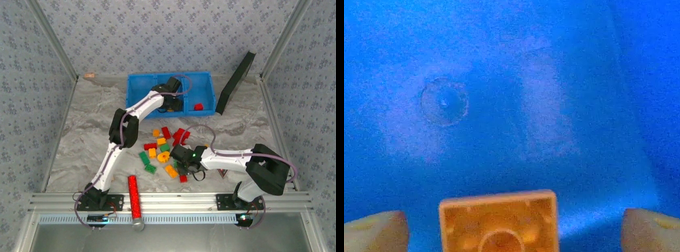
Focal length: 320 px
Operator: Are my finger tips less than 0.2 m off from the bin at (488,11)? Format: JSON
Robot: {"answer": true}
